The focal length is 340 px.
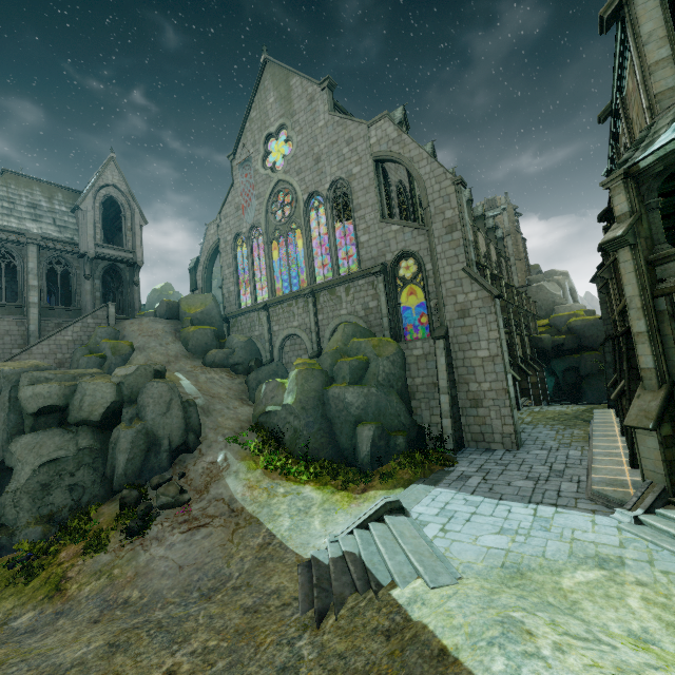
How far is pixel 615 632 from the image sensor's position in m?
5.41

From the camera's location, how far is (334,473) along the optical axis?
15523 mm

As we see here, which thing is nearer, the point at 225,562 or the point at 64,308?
the point at 225,562

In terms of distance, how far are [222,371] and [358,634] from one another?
19842mm

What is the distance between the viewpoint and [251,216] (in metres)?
28.6

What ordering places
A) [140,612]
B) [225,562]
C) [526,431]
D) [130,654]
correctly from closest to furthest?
[130,654] → [140,612] → [225,562] → [526,431]

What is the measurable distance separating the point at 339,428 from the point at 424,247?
11.1m

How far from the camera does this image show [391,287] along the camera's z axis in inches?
801

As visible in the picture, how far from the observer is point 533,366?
36.5m

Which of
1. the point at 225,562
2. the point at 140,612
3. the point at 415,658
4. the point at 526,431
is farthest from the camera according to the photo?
the point at 526,431

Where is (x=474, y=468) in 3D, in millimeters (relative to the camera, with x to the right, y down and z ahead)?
(5700, 5480, 14086)

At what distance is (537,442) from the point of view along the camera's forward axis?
1706cm

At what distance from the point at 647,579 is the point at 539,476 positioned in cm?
616

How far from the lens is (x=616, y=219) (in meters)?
10.0

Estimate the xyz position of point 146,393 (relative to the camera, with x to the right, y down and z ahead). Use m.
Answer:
(-9.16, 2.70, 16.16)

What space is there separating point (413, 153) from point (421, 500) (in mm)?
18199

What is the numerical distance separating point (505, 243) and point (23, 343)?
6384 cm

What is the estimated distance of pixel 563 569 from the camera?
23.3 ft

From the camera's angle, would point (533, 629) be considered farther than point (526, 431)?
No

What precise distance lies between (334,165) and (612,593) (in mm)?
24365

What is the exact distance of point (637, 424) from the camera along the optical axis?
900 cm

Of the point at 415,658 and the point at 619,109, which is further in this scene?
the point at 619,109

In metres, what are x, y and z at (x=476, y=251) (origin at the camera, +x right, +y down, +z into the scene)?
(16.63, -10.31, 40.47)
